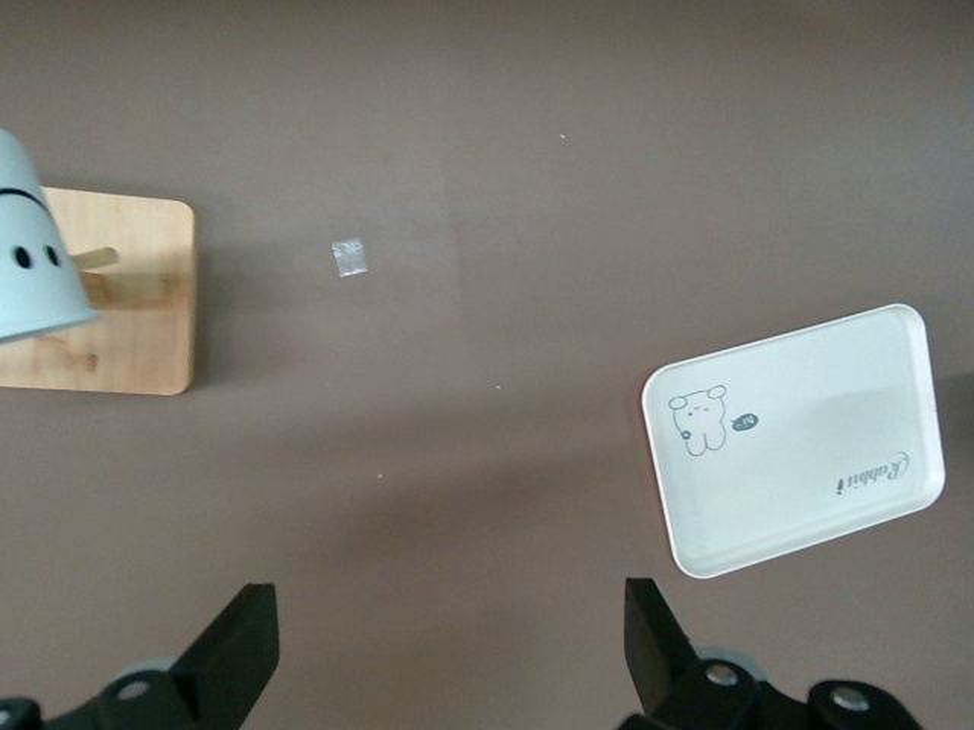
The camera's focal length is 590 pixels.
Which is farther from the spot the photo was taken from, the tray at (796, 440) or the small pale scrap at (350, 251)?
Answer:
the tray
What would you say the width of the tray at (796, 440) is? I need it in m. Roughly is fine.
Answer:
0.22 metres
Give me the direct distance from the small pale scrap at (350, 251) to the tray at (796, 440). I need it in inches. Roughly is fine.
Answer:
18 inches
